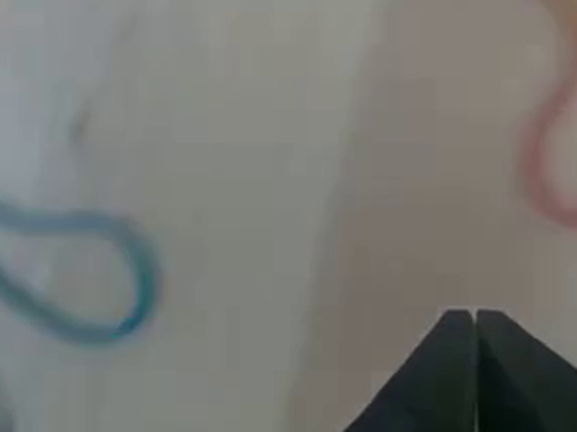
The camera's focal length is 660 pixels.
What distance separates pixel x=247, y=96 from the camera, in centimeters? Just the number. 15.1
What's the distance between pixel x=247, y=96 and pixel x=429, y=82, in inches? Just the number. 1.6
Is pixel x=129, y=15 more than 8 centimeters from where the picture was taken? yes
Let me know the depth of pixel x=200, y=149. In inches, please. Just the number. 6.1
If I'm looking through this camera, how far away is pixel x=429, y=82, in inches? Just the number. 5.5
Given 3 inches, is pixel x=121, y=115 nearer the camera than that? no
